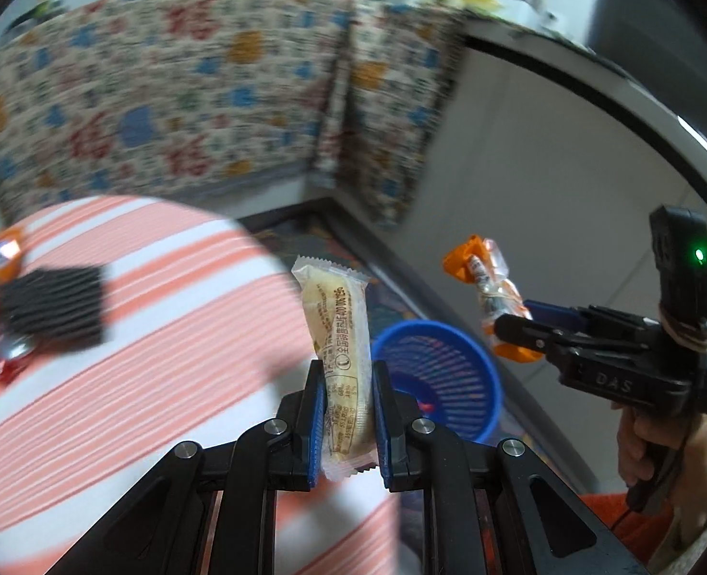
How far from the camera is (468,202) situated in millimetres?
600

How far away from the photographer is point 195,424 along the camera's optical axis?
149 millimetres

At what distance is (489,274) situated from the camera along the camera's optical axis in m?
0.198

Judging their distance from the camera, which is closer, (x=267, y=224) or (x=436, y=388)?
(x=436, y=388)

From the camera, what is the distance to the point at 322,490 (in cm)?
14.2

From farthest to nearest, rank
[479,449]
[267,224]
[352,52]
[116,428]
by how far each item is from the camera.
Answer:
[267,224] > [352,52] > [116,428] > [479,449]

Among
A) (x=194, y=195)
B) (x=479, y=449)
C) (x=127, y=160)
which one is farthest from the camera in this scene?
(x=194, y=195)

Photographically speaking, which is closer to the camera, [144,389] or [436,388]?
[144,389]

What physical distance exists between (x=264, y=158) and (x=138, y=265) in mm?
584

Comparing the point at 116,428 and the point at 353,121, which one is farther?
the point at 353,121

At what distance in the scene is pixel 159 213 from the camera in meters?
0.273

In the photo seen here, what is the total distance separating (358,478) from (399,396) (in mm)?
97

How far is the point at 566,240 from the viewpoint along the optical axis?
1.513 feet

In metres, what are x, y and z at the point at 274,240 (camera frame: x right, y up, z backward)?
(-0.265, 0.157, -0.956)

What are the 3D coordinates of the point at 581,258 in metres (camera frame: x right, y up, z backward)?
(0.442, 0.057, -0.442)

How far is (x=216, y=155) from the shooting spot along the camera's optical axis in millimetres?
613

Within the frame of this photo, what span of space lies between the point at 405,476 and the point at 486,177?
613mm

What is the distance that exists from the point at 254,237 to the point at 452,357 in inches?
27.14

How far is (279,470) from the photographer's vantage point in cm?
6.2

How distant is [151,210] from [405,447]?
34.8cm

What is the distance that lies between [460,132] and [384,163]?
203mm

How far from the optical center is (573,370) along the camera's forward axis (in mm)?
103

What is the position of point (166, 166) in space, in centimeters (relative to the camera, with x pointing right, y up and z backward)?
(-43.4, 28.5, -54.4)
